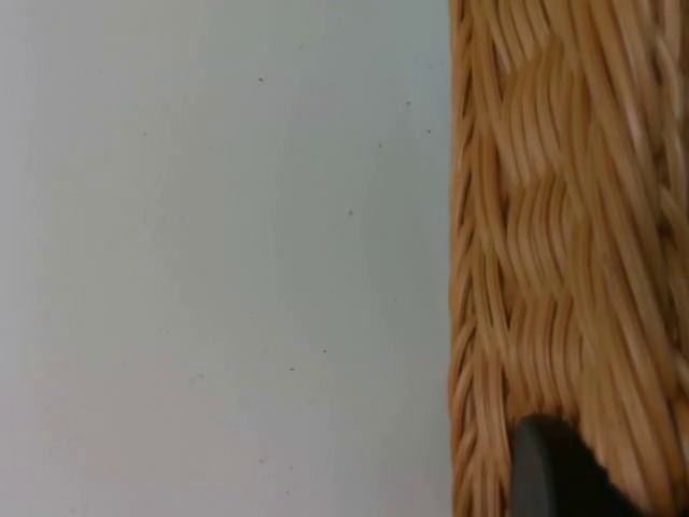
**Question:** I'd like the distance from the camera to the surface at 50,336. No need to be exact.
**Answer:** The camera sees the surface at 50,336 at a depth of 8 inches.

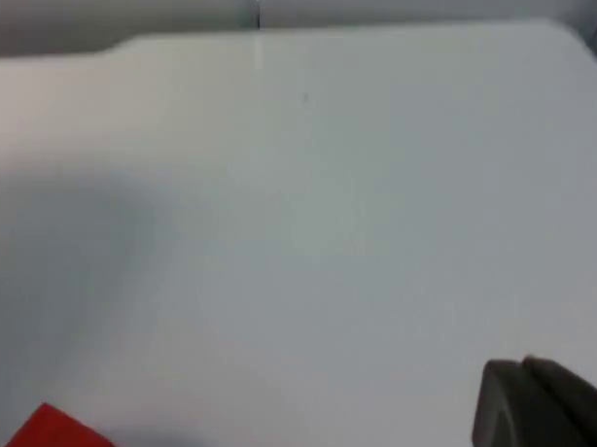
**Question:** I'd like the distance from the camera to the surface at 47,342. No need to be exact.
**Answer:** The camera sees the surface at 47,342 at a depth of 15 inches.

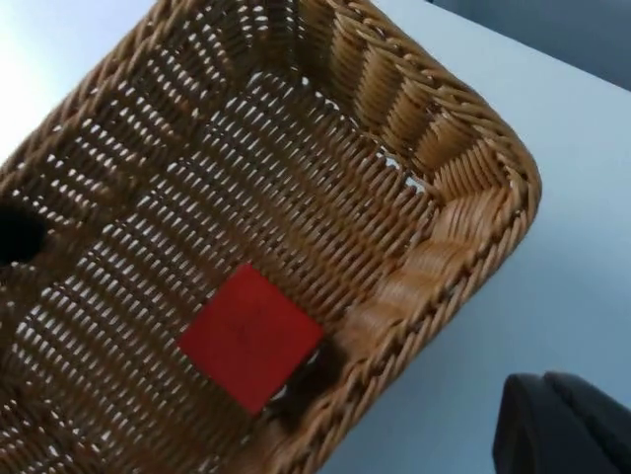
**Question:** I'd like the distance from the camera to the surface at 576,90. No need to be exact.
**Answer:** The camera sees the surface at 576,90 at a depth of 17 inches.

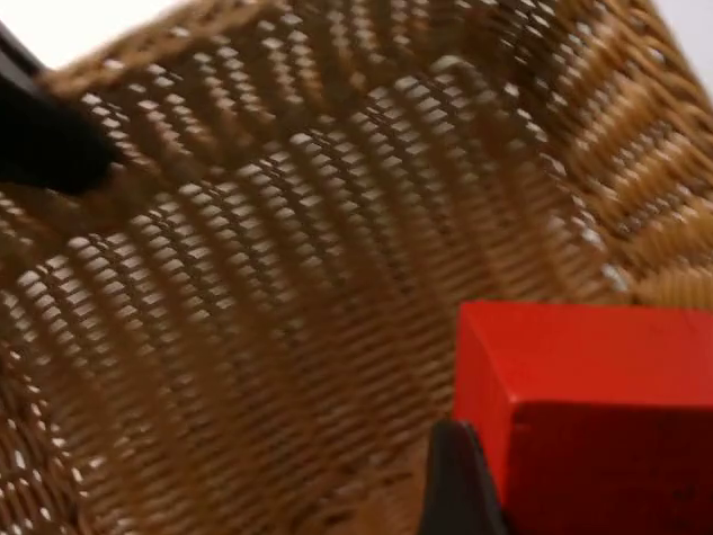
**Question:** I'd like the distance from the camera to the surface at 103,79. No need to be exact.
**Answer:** The camera sees the surface at 103,79 at a depth of 9 inches.

